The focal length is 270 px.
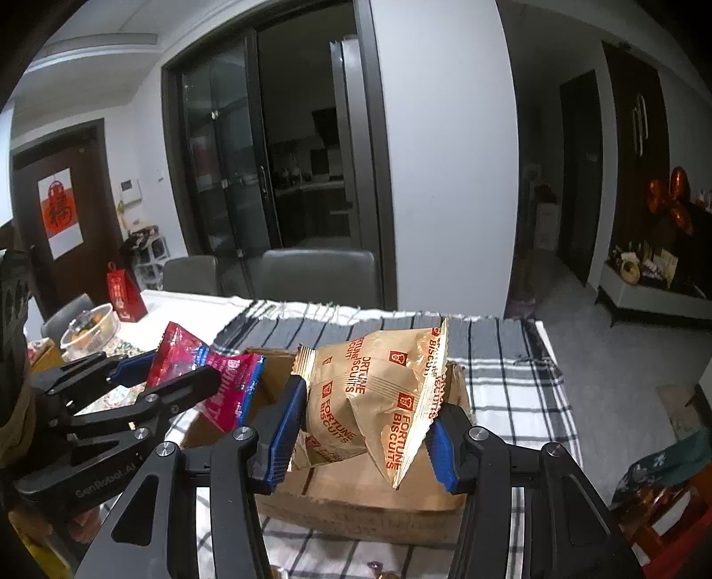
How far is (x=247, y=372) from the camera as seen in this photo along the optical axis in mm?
155

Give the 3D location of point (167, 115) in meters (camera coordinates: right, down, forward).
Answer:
(-1.356, -1.351, 1.214)

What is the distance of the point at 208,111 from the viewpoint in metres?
1.258

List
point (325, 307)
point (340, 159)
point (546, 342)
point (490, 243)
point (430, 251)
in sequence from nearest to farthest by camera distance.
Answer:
point (546, 342) < point (325, 307) < point (490, 243) < point (430, 251) < point (340, 159)

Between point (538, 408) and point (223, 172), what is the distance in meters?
1.942

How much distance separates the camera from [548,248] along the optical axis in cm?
270.0

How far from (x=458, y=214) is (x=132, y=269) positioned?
2439 millimetres

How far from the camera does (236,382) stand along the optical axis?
0.487 feet

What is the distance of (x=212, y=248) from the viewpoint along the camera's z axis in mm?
1841

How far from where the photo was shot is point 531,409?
0.334 meters

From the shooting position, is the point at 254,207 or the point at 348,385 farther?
the point at 254,207

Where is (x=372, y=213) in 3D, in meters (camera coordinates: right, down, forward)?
(0.065, -0.494, 1.394)

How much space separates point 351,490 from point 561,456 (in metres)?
0.281

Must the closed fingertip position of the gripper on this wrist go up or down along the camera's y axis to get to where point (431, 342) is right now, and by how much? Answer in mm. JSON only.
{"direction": "up", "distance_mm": 23}

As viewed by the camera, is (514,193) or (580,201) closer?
(514,193)

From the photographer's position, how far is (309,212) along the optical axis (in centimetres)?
342.0

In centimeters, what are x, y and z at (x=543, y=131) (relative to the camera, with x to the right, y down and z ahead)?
(217.2, -207.0, 220.3)

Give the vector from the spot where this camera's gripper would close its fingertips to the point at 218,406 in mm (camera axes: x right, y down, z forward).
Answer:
(-86, 23, 12)

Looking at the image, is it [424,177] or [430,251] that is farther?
[430,251]

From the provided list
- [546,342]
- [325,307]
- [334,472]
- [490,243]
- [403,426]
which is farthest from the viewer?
[490,243]

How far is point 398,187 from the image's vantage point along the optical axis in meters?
1.172

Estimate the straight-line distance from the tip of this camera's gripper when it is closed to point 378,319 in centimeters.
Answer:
46.5

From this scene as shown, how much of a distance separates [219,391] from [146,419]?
58 mm

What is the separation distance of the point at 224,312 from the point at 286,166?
11.309 ft

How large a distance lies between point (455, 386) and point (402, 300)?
4.112ft

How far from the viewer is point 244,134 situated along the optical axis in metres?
1.311

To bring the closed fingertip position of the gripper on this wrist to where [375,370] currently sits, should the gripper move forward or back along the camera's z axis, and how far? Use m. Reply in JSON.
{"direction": "back", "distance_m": 0.032}
